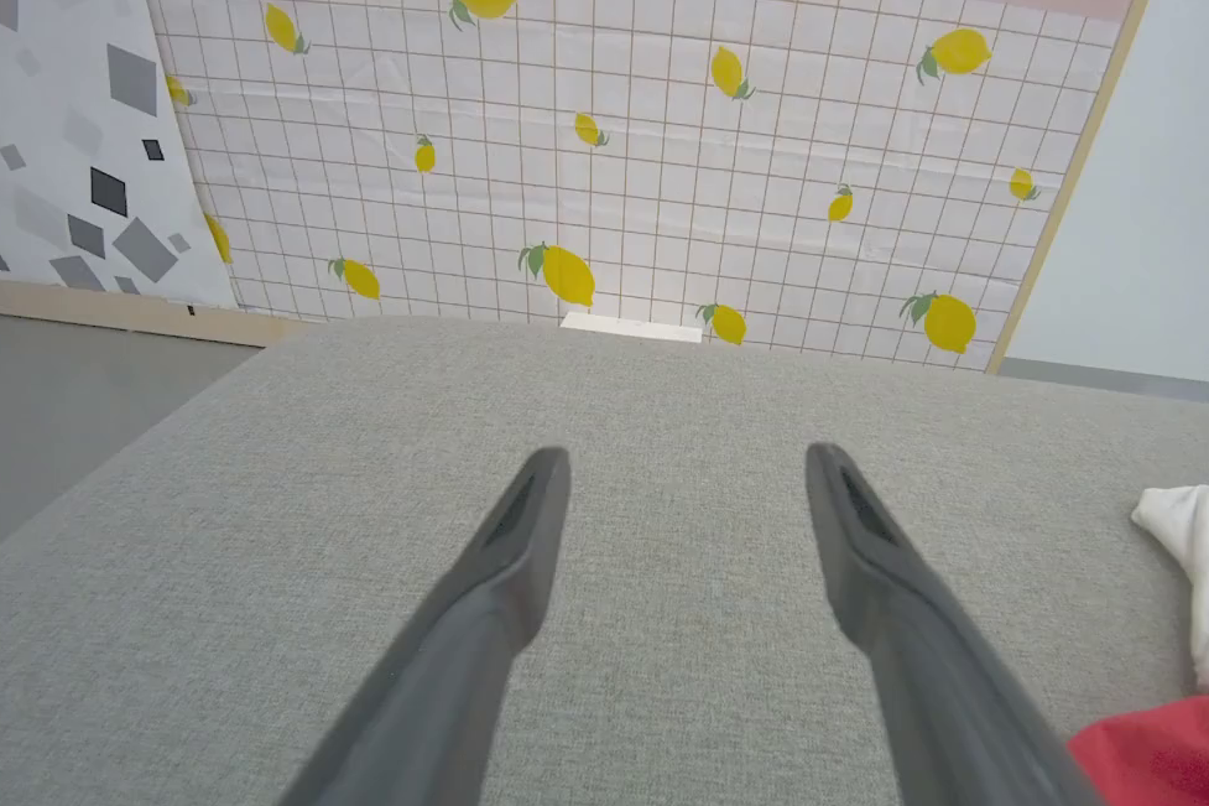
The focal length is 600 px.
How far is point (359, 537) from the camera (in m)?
0.25
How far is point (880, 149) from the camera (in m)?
0.79
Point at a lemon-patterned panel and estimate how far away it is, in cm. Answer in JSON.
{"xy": [614, 159], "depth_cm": 81.8}
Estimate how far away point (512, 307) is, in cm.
95.4
